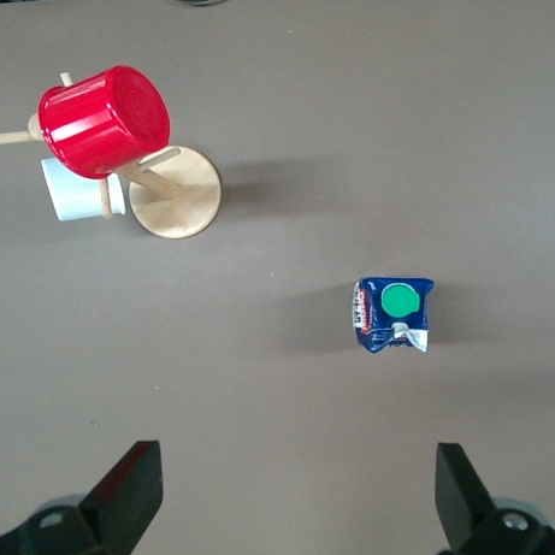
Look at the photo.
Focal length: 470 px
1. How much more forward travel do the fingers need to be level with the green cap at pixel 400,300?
27.9 cm
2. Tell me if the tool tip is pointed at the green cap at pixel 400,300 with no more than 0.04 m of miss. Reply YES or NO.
NO
